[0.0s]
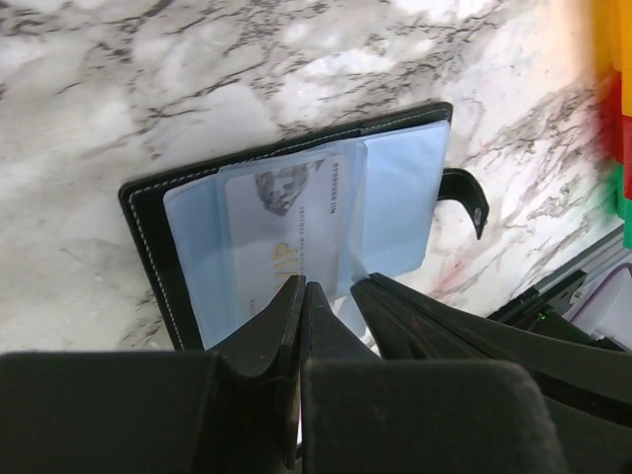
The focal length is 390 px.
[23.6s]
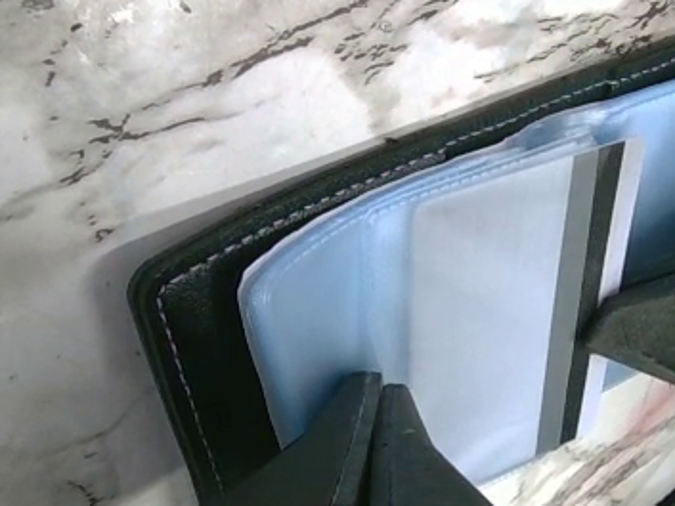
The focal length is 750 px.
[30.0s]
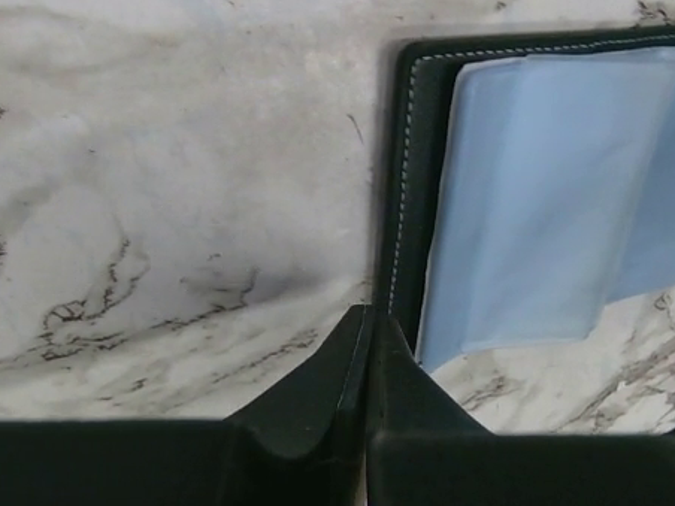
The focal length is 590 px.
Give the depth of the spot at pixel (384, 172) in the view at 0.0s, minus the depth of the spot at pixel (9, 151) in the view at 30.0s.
7 centimetres
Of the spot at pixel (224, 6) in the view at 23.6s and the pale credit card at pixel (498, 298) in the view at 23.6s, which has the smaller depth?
the spot at pixel (224, 6) in the view at 23.6s
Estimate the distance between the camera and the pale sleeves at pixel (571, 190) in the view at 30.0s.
17 centimetres
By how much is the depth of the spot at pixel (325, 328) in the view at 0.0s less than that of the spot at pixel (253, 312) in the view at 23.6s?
2 centimetres
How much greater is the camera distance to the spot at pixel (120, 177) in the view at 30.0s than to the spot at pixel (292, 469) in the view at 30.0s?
8 centimetres
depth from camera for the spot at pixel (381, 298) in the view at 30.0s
17 centimetres
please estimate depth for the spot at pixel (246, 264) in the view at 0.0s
16 centimetres
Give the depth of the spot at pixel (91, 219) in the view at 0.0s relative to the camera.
13 centimetres
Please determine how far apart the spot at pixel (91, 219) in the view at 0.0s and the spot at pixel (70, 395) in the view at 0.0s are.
12 centimetres
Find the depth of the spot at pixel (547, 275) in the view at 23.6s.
15 centimetres
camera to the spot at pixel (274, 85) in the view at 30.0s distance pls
13 centimetres
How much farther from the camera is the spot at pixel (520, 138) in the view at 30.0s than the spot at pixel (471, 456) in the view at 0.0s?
12 centimetres
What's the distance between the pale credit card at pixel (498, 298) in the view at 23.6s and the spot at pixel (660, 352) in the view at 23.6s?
5 centimetres
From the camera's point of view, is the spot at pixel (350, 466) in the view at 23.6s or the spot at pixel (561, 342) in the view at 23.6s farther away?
the spot at pixel (561, 342) in the view at 23.6s
